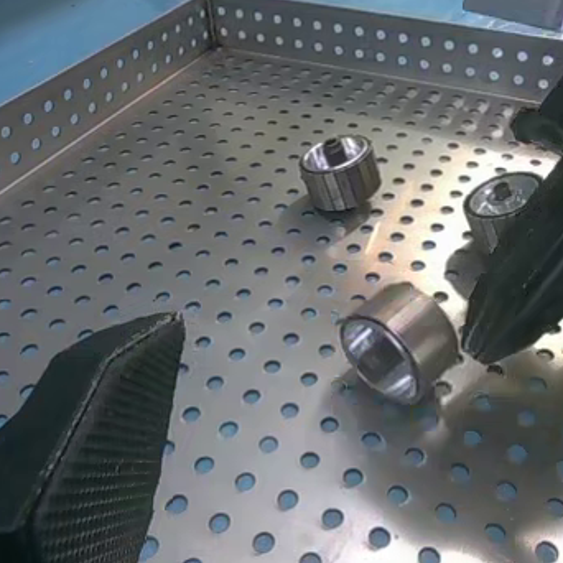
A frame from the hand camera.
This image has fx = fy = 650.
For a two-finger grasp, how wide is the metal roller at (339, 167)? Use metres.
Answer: roughly 0.033 meters
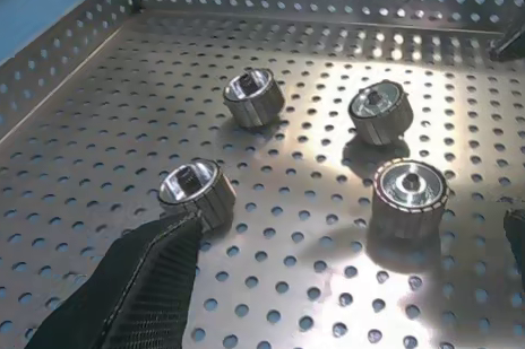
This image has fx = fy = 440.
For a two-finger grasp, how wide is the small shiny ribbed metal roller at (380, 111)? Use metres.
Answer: roughly 0.034 meters
